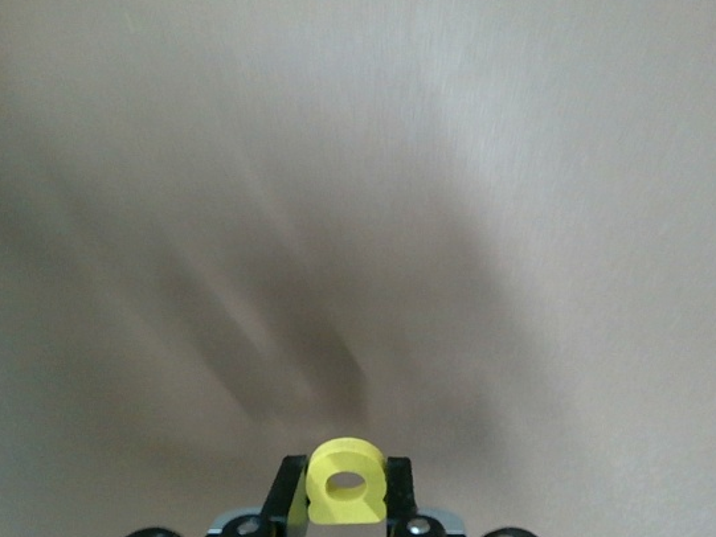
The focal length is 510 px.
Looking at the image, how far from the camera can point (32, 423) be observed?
18.3 cm

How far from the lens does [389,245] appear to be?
0.533 feet

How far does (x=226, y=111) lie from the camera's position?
0.159 meters

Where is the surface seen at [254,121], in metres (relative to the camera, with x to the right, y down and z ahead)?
(-0.031, -0.045, 0.159)

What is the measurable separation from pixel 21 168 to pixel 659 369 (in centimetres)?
21.6

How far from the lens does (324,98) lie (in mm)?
156

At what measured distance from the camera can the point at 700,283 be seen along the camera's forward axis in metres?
0.157

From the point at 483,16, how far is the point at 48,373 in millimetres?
183

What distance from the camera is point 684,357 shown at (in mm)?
161

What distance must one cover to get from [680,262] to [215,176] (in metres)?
0.148

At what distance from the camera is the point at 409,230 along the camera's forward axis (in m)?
0.161

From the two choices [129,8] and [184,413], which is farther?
[184,413]

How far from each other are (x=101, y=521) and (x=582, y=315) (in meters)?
0.188

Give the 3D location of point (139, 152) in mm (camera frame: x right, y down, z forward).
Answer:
(-68, -36, 164)

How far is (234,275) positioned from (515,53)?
0.109 m

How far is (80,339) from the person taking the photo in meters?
0.176

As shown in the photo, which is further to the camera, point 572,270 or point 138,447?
point 138,447

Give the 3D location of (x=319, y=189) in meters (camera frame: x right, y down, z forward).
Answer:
(-0.012, -0.024, 0.161)

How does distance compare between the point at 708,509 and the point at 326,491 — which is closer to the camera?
the point at 326,491

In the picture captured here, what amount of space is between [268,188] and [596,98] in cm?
10.2

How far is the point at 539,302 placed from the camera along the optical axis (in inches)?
6.37
